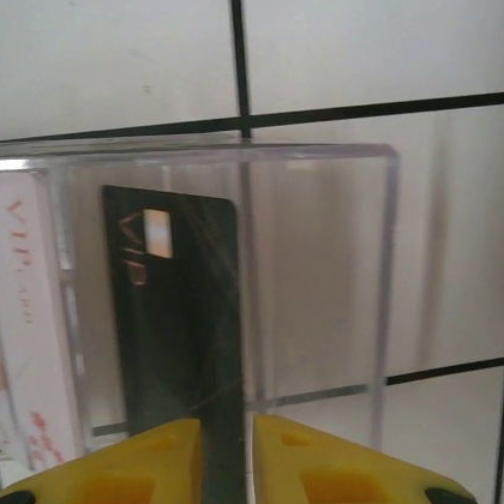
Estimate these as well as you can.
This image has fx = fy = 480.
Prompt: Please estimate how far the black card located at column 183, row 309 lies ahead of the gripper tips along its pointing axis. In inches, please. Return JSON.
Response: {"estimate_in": 1.0}

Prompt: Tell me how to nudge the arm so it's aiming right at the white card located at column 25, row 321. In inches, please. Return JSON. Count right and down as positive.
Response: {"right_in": -1.9, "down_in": -0.3}

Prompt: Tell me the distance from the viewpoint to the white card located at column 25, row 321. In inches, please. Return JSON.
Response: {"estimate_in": 4.6}

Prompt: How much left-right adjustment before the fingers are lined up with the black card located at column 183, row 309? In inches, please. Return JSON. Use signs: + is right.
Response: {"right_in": -0.4}

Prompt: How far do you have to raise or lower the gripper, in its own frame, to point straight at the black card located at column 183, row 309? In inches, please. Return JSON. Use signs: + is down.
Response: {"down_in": -0.6}

